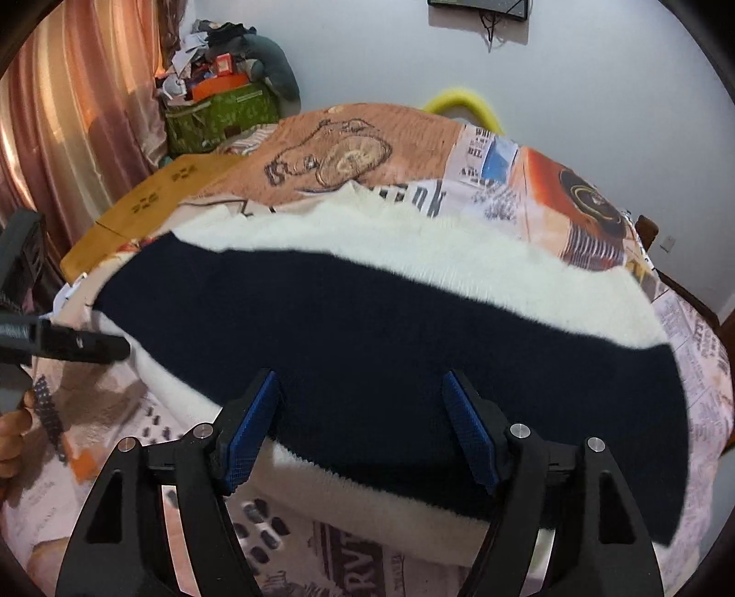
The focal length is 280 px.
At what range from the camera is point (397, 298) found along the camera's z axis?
0.150 meters

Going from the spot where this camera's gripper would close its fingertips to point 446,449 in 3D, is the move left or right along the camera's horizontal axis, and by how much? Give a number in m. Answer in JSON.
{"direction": "right", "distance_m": 0.032}

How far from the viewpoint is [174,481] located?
0.058 metres

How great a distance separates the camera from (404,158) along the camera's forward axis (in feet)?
1.320

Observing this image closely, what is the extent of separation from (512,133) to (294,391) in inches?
53.03

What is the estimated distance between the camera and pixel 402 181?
0.378 m

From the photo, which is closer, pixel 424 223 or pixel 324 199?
pixel 424 223

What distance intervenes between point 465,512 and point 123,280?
0.977 feet

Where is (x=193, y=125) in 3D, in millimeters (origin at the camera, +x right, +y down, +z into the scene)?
(-870, -944, 1087)

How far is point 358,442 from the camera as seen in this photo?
0.099 meters

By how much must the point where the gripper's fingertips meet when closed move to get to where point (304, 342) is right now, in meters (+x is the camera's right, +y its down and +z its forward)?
(-0.027, -0.018, 0.007)

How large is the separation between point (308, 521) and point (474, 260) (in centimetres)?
18.5

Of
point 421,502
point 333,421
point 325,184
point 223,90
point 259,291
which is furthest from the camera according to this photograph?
point 223,90

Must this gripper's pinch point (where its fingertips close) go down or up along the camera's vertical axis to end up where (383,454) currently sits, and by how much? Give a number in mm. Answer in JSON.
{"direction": "down", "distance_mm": 19}

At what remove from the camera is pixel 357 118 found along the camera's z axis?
1.602 ft

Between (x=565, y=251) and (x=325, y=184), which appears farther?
(x=325, y=184)

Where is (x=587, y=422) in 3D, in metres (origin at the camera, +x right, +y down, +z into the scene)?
(0.104, 0.054, 0.090)

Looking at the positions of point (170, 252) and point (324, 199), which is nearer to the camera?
point (170, 252)

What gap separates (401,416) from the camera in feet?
0.346

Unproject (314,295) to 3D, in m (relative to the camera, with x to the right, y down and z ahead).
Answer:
(-0.024, -0.005, 0.155)

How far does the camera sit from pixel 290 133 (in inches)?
20.40

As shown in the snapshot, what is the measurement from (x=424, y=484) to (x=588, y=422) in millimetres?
82

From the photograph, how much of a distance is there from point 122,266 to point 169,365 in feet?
0.526

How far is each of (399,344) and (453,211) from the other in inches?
7.73

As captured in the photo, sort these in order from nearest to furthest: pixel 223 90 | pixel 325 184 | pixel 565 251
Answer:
pixel 565 251
pixel 325 184
pixel 223 90

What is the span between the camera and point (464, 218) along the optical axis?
25.7 centimetres

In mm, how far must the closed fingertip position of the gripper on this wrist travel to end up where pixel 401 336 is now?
29
